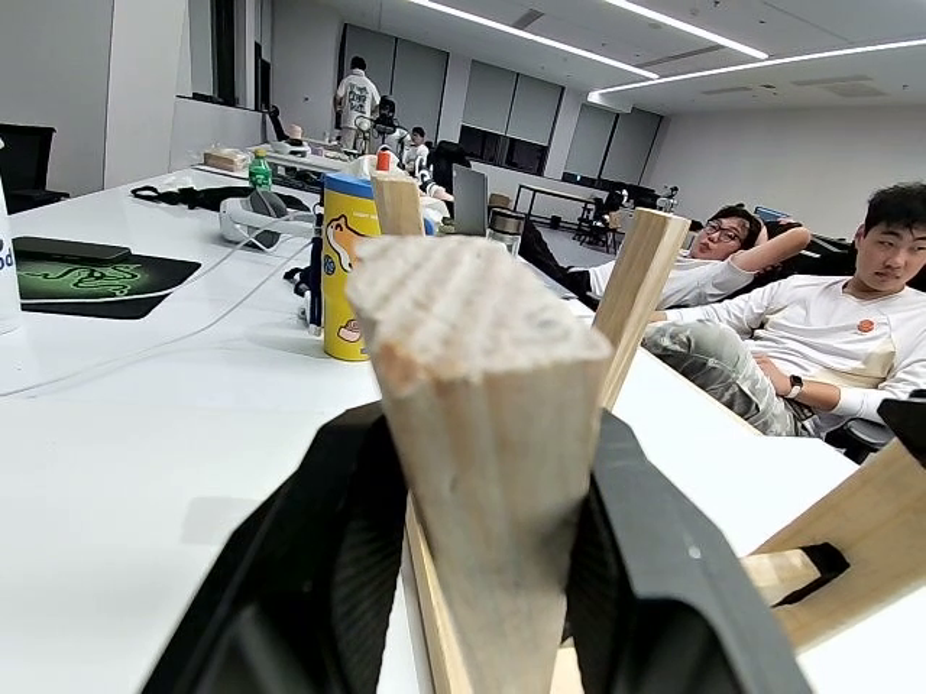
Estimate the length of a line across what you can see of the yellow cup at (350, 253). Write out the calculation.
Physical size ≈ 20.5 cm
Endpoints: (347, 359), (353, 178)
Size in the image = √((353 - 347)² + (359 - 178)²) = 181 px
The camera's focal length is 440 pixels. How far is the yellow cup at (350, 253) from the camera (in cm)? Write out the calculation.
Depth = focal length × physical size / size in the image = 440 × 20.5 / 181 = 49.8 cm
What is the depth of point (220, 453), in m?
0.35
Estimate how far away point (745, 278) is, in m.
1.43
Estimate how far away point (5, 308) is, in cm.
44.2
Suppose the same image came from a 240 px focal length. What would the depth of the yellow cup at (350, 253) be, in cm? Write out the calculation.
Depth = focal length × physical size / size in the image = 240 × 20.5 / 181 = 27.2 cm
